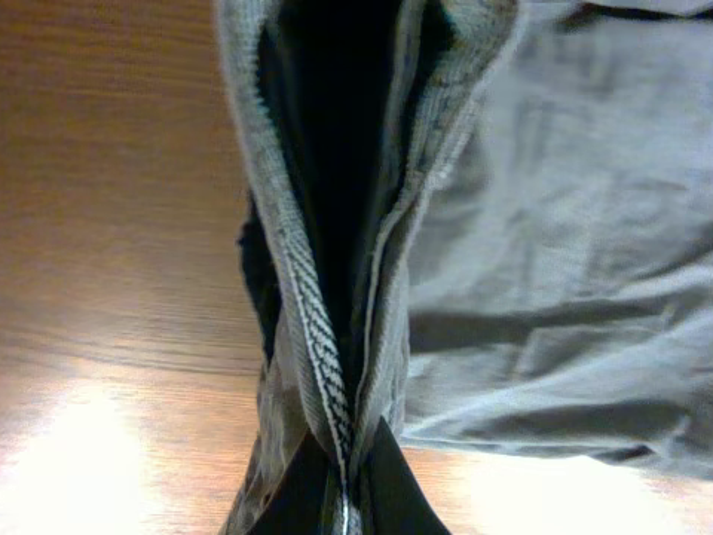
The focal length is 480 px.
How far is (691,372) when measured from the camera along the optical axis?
0.283m

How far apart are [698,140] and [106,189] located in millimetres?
323

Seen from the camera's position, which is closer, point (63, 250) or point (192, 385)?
point (63, 250)

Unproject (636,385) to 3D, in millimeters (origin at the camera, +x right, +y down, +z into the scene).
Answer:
(164, 69, 281)

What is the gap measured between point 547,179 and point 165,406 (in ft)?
0.885

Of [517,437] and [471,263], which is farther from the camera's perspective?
[517,437]

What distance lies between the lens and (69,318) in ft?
0.969

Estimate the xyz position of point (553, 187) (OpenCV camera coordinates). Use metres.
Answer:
(0.101, -0.041, 0.248)

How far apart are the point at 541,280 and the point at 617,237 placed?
0.046 m

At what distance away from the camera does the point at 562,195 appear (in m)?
0.249

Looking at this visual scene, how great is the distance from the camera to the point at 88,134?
0.872 ft

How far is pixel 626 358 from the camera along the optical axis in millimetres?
277

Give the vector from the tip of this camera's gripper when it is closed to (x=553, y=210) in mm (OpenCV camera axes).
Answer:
(104, -64, 156)

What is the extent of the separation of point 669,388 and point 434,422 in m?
0.140

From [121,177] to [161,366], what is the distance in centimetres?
11.9

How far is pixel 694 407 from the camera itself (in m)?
0.289

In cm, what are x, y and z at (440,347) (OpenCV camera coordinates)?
(4.8, 4.5, 27.5)

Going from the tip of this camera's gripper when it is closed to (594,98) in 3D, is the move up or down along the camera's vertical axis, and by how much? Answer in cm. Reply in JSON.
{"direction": "up", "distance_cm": 11.7}

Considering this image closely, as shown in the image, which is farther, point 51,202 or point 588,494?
point 588,494

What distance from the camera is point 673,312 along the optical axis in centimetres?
27.0

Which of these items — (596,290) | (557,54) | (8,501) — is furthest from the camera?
(8,501)

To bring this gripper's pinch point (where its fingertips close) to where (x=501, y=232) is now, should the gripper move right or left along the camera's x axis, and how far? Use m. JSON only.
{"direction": "right", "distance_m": 0.077}

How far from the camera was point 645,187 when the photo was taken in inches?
9.91

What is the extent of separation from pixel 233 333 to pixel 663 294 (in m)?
0.251

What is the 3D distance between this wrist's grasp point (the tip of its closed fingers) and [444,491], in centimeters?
27.9

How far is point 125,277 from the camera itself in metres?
0.289

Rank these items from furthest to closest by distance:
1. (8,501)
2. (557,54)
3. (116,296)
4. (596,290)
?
1. (8,501)
2. (116,296)
3. (596,290)
4. (557,54)
